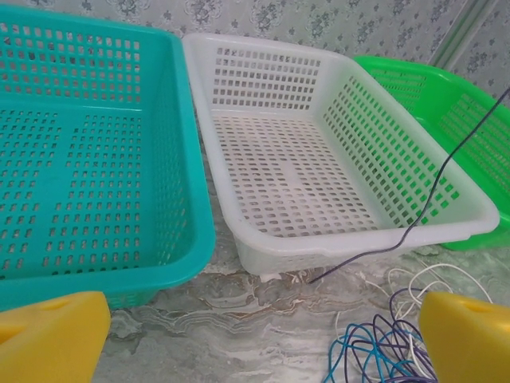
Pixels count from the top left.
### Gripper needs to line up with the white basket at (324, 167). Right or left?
Right

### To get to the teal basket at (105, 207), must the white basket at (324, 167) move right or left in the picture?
Left

